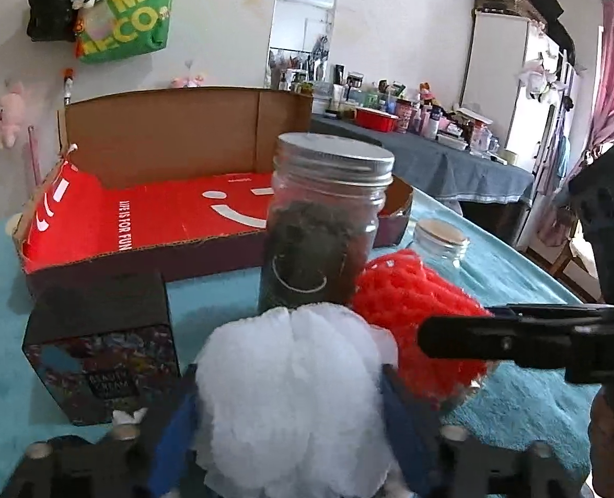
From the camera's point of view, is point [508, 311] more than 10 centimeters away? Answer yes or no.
yes
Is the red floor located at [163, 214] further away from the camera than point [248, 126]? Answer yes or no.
no
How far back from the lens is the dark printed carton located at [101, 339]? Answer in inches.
4.0 inches
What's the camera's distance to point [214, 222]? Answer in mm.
331 millimeters
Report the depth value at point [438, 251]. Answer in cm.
20.0 centimeters
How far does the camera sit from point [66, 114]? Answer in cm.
31.0 centimeters
